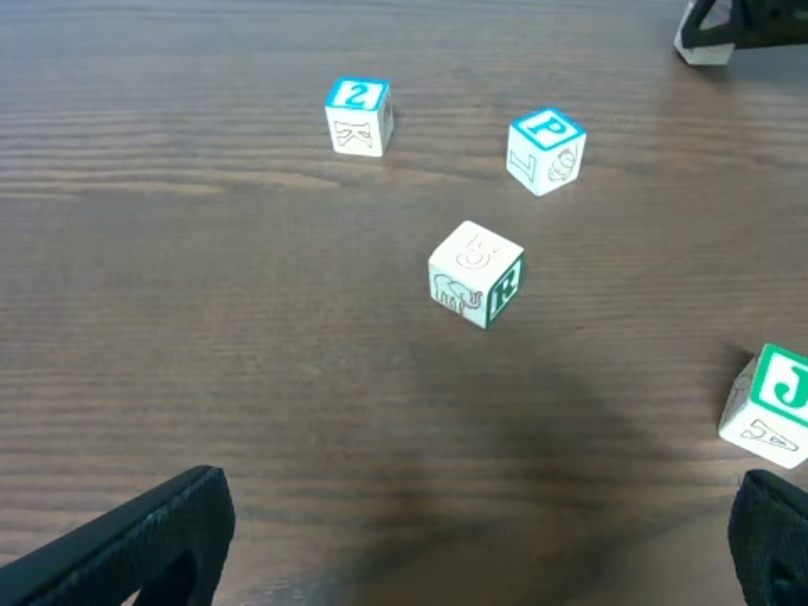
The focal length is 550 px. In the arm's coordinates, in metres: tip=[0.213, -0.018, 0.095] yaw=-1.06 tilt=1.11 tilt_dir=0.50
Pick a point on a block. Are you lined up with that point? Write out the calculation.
Block: at (785, 401)
Going straight down, the gripper lands at: (464, 601)
Offset right in the image ≈ 0.112 m
Offset up in the image ≈ 0.060 m
Image right, in the arm's axes = (cos(yaw), sin(yaw)) = (cos(-1.06), sin(-1.06)) = (0.489, -0.872)
Image up, in the arm's axes = (-sin(yaw), cos(yaw)) = (0.872, 0.489)
Move = offset right · image right + offset up · image up = 0.112 · (0.489, -0.872) + 0.060 · (0.872, 0.489) = (0.107, -0.068) m
Goal = tip + move = (0.213, -0.018) + (0.107, -0.068) = (0.320, -0.086) m
Length of the move = √(0.107² + (-0.068)²) = 0.127 m
Lined up (within 0.02 m)? 0.127 ≥ 0.02, so no
